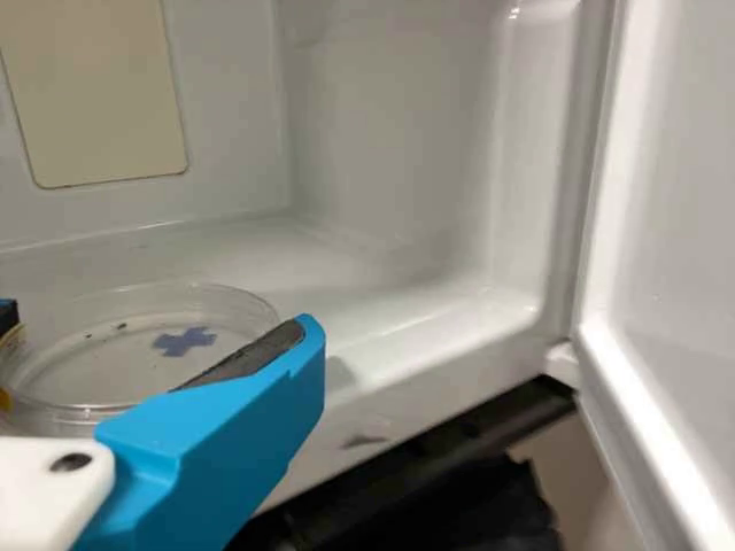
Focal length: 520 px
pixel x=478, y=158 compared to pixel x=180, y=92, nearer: pixel x=478, y=158
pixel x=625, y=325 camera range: 198 millimeters
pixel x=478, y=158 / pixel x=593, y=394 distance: 116 millimeters
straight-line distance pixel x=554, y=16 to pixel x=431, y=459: 183 millimeters
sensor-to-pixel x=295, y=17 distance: 371 millimeters
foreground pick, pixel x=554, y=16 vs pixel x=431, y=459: pixel x=554, y=16
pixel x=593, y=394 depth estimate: 216 millimeters
